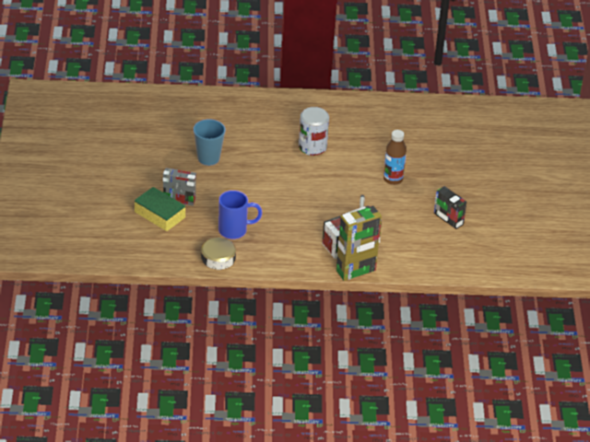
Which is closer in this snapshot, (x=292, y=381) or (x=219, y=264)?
(x=219, y=264)

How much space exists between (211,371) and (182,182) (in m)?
0.82

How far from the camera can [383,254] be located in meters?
4.93

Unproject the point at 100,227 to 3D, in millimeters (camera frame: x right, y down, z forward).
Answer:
(-481, 17, 4958)

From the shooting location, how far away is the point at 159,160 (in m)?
5.16

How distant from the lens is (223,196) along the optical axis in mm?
4931

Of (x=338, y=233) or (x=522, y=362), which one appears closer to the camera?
(x=338, y=233)

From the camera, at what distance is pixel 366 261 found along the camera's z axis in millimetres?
4847

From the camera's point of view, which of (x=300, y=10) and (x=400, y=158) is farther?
(x=300, y=10)

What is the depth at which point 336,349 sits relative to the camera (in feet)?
18.75

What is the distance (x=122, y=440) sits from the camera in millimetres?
5420

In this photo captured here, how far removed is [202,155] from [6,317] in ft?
3.16

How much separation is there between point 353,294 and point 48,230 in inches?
48.90

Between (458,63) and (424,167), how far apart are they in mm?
1617

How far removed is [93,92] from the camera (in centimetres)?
535.4

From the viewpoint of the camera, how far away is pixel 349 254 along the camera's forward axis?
480.3 centimetres

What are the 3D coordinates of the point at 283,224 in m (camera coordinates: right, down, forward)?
(-0.029, 0.008, 5.000)
